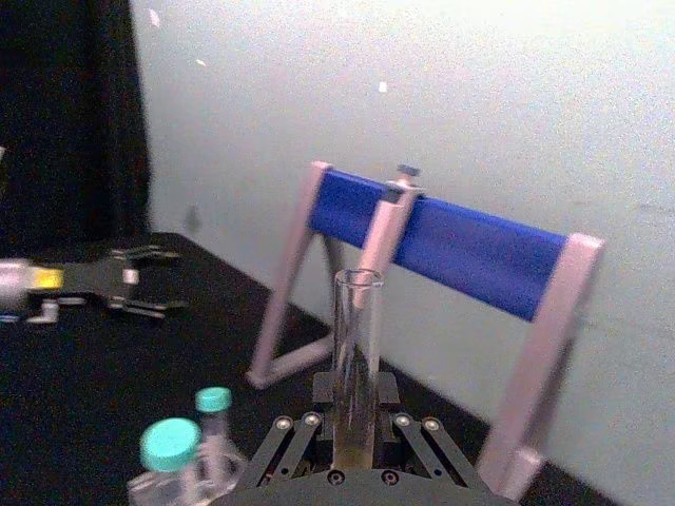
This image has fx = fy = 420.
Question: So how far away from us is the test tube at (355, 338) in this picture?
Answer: Looks like 13 centimetres.

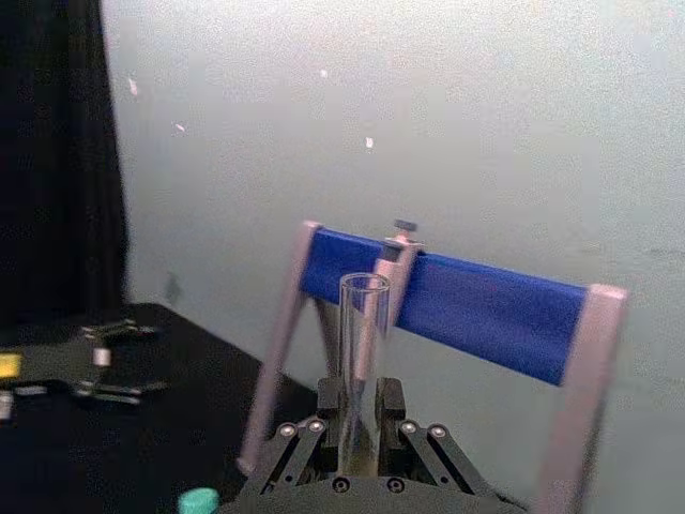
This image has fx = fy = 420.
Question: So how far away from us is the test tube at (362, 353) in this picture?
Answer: Looks like 14 centimetres.

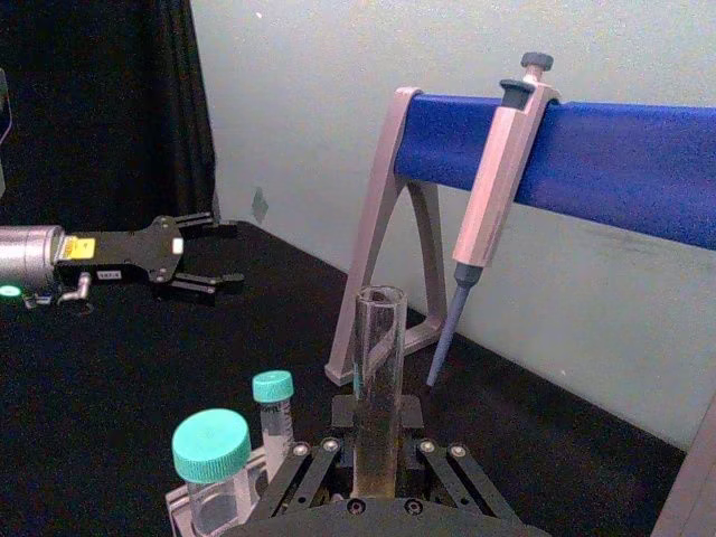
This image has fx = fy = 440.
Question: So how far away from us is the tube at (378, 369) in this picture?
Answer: Looks like 13 centimetres.

